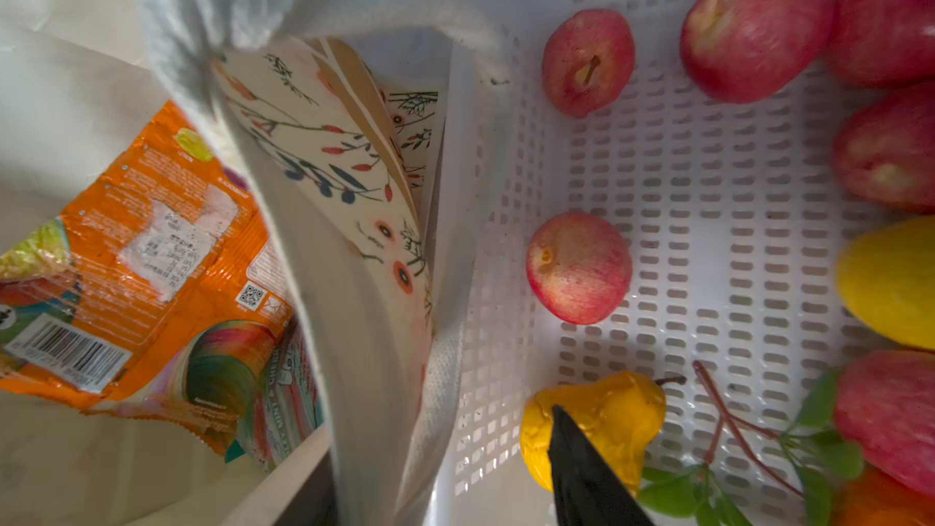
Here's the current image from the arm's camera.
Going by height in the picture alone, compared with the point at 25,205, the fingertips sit lower.
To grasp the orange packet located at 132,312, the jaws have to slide left.
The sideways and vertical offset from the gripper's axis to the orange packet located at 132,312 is 6.0 in left and 0.8 in down.
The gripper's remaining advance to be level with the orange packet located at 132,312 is 2.9 in.
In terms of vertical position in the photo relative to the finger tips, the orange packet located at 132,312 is further up.
